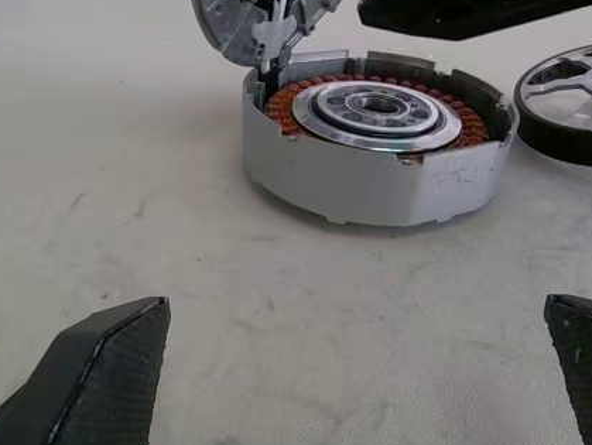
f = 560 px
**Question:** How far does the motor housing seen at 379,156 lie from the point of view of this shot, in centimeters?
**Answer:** 16.5 centimeters

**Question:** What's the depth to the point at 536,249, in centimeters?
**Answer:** 17.6 centimeters

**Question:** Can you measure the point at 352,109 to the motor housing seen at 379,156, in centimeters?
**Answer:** 4.2 centimeters

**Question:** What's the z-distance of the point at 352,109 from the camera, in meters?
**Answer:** 0.201 meters

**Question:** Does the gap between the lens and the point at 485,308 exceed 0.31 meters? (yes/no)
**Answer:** no

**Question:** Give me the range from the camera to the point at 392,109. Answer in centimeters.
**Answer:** 21.1 centimeters

